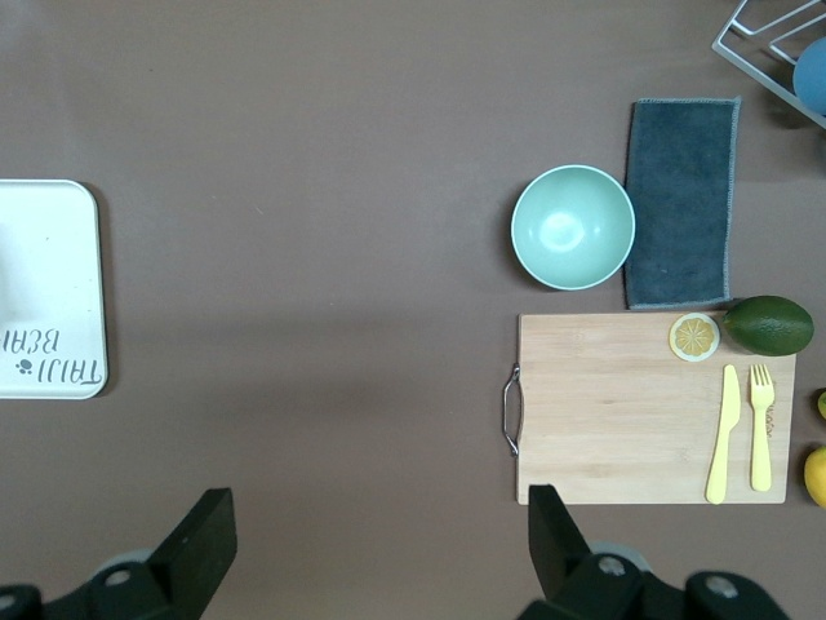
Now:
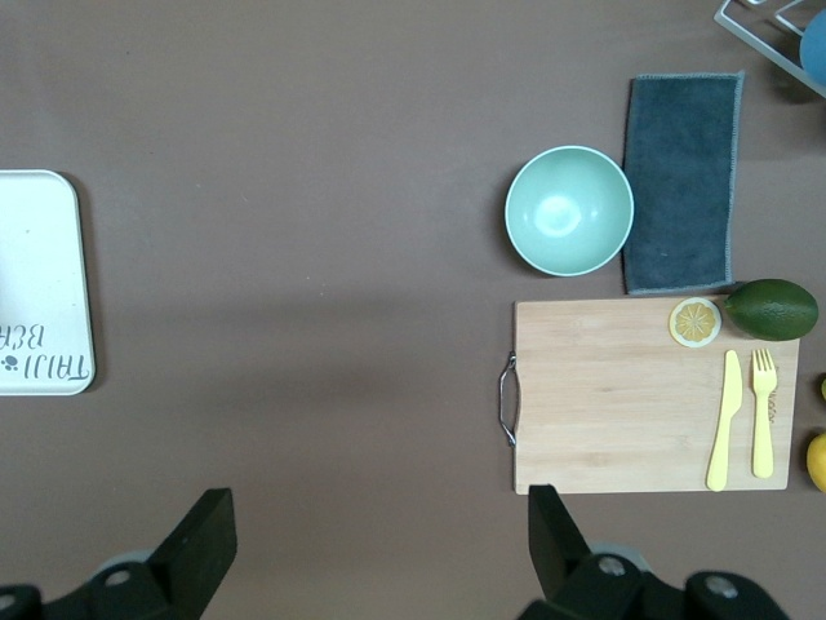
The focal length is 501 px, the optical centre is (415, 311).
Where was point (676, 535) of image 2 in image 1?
[676, 547]
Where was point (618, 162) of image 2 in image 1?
[620, 181]
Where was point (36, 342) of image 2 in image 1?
[51, 347]
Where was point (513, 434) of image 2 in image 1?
[516, 444]
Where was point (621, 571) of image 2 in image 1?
on the gripper
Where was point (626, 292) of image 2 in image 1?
[627, 307]
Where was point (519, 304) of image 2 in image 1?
[523, 316]
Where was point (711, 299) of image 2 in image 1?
[710, 314]
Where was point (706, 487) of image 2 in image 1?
[706, 500]
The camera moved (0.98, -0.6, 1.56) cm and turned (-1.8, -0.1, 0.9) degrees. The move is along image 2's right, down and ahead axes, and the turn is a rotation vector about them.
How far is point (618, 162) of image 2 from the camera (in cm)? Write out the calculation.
Same point in image 1: (620, 181)
Lens distortion: small
Without the rotation = (620, 181) rotated by (1.8, 0.1, -0.9) degrees = (621, 161)
Shift in x = 621 - 618 = 3 px, too small to triangulate
Estimated depth ≈ 56.0 cm
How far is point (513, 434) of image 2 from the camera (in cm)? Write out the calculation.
Same point in image 1: (516, 444)
Lens distortion: small
Without the rotation = (516, 444) rotated by (1.8, 0.1, -0.9) degrees = (518, 426)
Shift in y = 426 - 434 = -8 px, too small to triangulate
Estimated depth ≈ 60.0 cm
